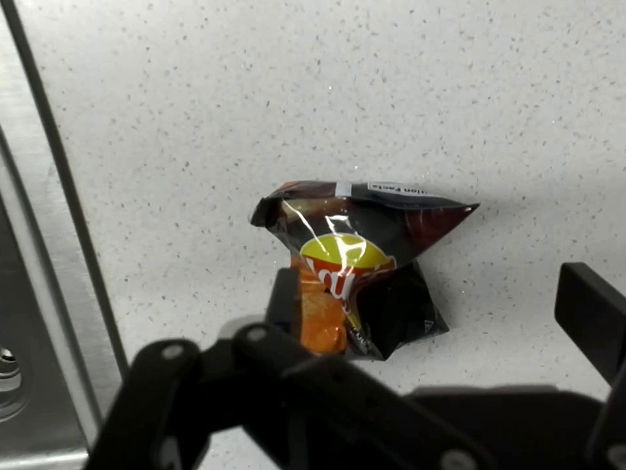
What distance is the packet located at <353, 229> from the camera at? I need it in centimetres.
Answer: Depth: 24.6 cm.
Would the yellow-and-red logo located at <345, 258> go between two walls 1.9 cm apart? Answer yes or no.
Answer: no
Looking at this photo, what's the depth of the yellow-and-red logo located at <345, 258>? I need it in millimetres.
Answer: Estimated at 246 mm.
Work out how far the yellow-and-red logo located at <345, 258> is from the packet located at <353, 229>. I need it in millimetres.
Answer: 16 mm or so.
